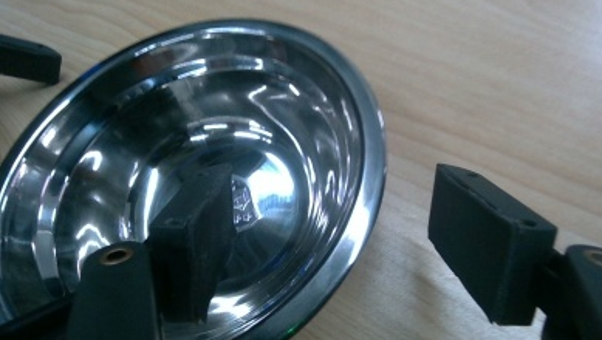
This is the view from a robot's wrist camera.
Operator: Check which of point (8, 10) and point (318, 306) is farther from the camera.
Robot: Point (8, 10) is deeper.
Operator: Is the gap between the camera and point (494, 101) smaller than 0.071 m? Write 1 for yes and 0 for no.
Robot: 0
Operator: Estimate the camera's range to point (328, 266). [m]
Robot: That's 0.085 m.
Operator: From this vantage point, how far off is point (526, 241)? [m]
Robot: Maybe 0.064 m.
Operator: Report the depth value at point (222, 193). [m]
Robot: It's roughly 0.088 m from the lens.
